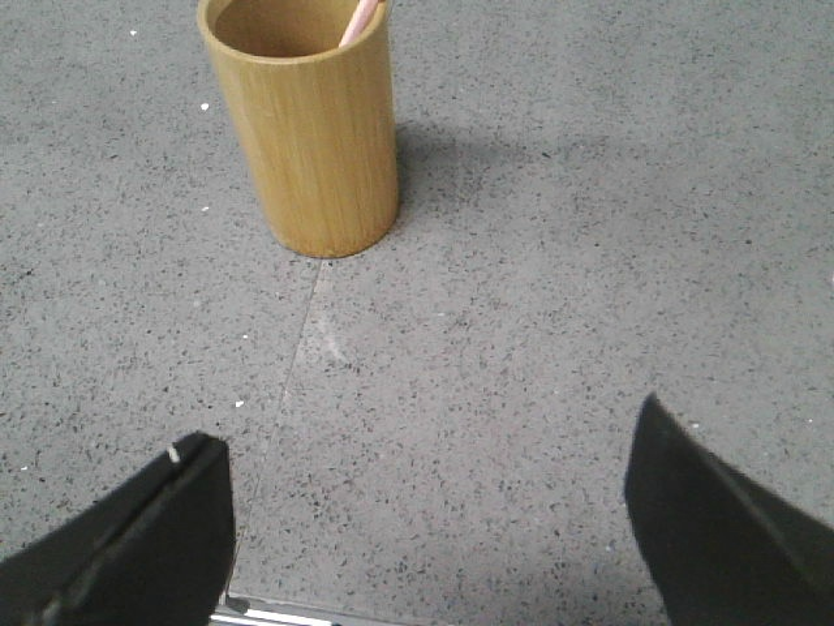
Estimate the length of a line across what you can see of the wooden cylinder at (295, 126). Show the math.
Real size: about 7.5 cm
Edges: (236, 129), (392, 123)
Apparent size = sqrt((392 - 236)^2 + (129 - 123)^2) = 156 px
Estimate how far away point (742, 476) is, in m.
0.092
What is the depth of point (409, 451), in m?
0.304
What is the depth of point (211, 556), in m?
0.106
